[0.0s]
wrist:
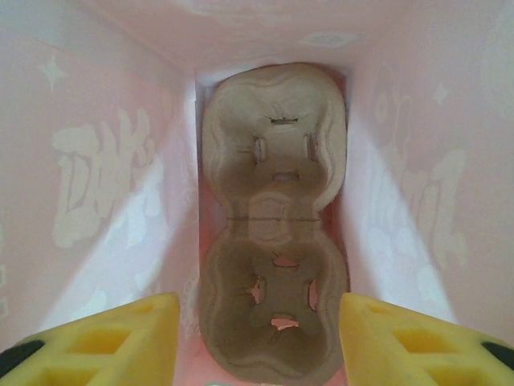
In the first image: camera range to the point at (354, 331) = 8.0 centimeters.
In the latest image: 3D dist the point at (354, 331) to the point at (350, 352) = 0.9 centimeters.
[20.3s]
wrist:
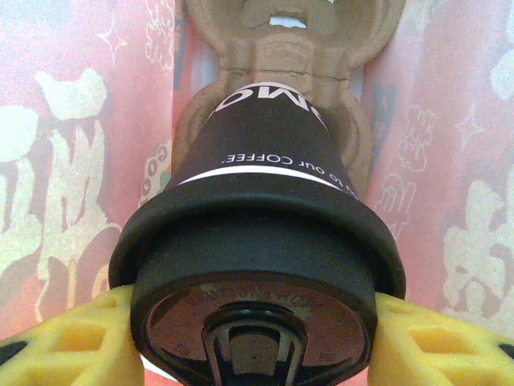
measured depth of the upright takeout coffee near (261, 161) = 8.7 centimeters.
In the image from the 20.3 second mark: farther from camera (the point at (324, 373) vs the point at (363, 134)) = The point at (363, 134).
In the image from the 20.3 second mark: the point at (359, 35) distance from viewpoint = 18.3 centimeters.
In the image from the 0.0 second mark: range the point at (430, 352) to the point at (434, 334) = 0.5 centimeters.
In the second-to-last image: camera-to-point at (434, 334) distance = 7.0 centimeters.
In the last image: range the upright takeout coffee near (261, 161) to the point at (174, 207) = 2.7 centimeters.
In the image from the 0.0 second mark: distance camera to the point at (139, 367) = 6.3 centimeters.
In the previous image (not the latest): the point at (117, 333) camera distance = 7.1 centimeters.
